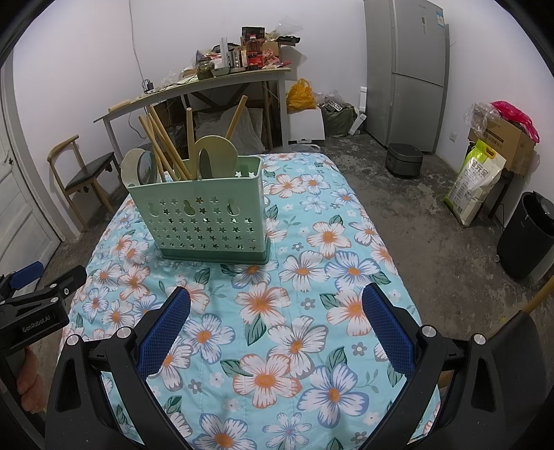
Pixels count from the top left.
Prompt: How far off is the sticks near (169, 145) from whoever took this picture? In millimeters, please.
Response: Maybe 249 mm.

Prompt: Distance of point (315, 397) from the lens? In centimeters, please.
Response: It's 17 cm away.

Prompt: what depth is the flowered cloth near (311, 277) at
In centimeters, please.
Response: The flowered cloth near (311, 277) sits about 28 cm away.

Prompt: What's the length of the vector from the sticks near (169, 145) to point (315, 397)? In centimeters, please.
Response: Roughly 35 cm.

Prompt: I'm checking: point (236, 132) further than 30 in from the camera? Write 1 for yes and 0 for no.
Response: 1

